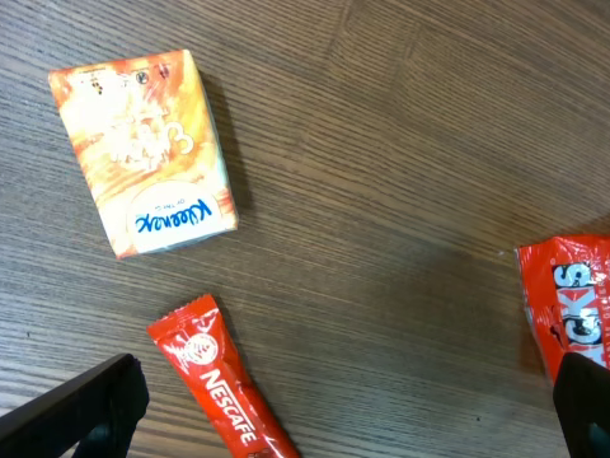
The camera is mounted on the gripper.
Question: From the camera's view, which way would the orange Kleenex pack have to be slid to move it toward the gripper, right or left?
Answer: Right

Question: Compared with panning left, does panning the camera right carry less or more chance of the orange Kleenex pack blocking the middle of the view?
Answer: Less

